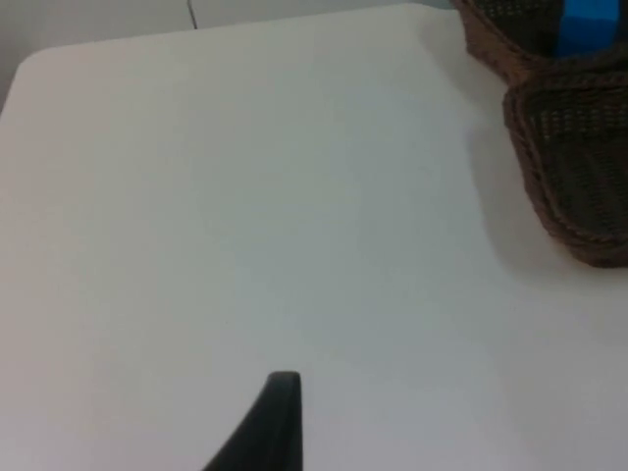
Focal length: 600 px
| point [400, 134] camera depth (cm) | 59.5 |
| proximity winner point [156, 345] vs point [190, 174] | point [156, 345] |
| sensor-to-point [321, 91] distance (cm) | 64.7 |
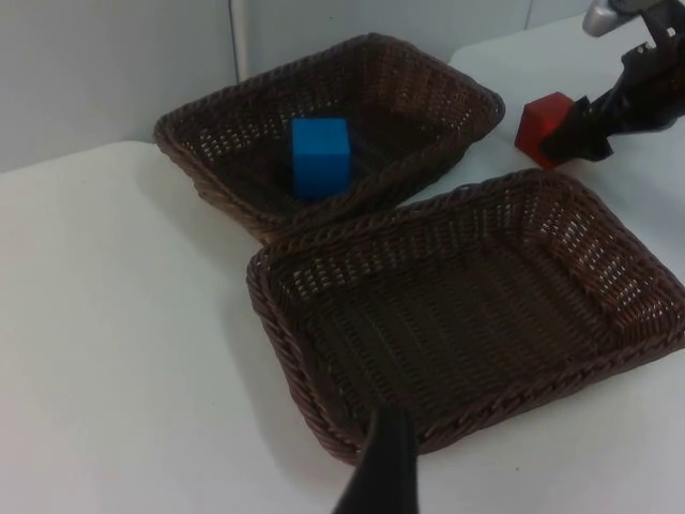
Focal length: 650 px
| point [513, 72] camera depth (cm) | 79.2 |
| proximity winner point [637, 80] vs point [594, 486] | point [594, 486] |
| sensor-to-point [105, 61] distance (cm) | 61.2 |
